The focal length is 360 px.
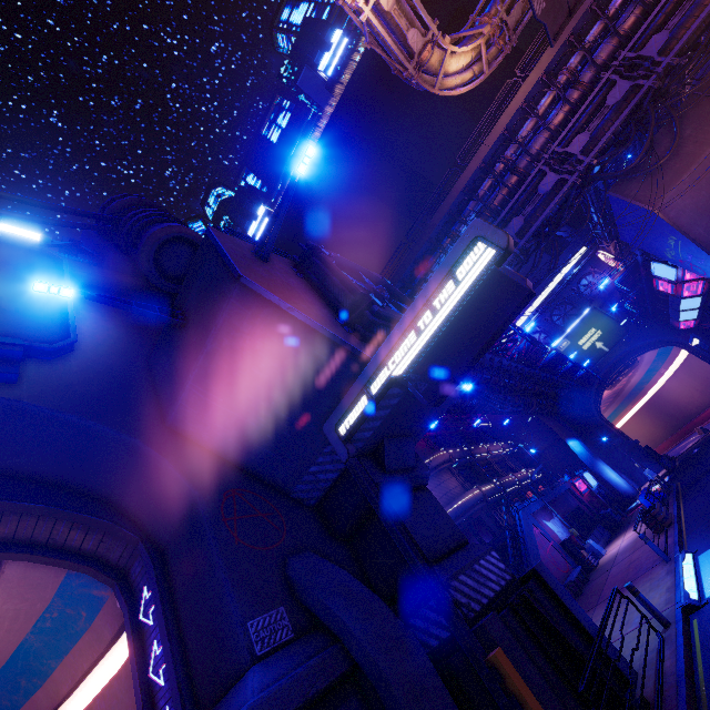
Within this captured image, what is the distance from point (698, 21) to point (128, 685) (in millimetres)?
34833

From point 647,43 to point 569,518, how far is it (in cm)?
2890

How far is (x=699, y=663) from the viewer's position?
7254 mm

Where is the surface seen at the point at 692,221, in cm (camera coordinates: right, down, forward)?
(1847, -731, 1941)

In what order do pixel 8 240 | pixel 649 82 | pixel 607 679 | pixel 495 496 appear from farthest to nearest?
pixel 495 496
pixel 649 82
pixel 8 240
pixel 607 679

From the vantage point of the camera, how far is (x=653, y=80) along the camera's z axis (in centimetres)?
1734

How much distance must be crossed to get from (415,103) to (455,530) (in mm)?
80681

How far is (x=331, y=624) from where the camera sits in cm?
742

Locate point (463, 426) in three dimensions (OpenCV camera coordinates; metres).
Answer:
(14.06, 9.30, 46.16)

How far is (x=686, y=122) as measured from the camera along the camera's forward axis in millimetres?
18984

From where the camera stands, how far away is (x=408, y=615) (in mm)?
8273

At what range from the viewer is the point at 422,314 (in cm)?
669

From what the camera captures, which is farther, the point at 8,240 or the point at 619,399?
the point at 619,399

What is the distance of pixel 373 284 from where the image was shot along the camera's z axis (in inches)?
481

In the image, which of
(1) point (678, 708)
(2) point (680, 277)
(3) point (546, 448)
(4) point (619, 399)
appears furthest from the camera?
(4) point (619, 399)

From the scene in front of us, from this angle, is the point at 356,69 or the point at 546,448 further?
the point at 356,69

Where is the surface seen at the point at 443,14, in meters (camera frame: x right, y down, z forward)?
(15.38, -59.29, 61.91)

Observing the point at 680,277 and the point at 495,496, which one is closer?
the point at 680,277

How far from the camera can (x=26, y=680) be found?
12.9m

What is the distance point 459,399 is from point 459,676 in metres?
14.8

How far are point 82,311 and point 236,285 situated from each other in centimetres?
722

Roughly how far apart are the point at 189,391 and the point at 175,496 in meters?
2.74

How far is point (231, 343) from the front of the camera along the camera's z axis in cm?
898
